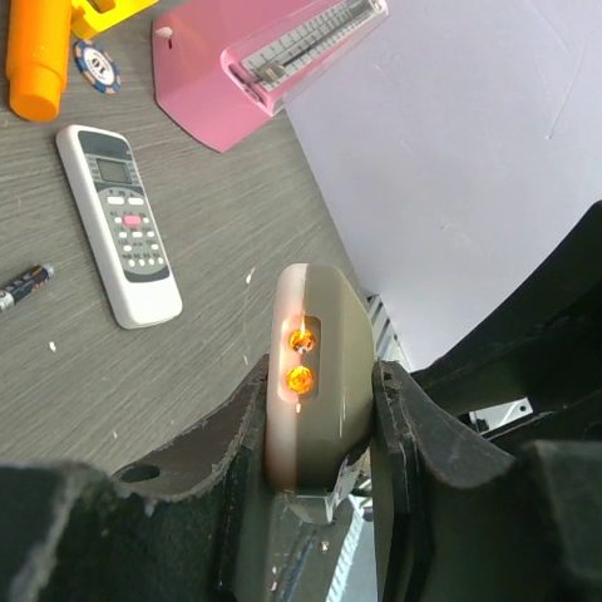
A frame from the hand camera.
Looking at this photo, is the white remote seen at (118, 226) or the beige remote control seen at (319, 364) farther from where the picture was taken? white remote
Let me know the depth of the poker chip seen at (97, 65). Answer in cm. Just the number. 39.5
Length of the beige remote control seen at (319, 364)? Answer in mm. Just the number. 55
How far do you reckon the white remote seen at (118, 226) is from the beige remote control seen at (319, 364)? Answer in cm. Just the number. 28.0
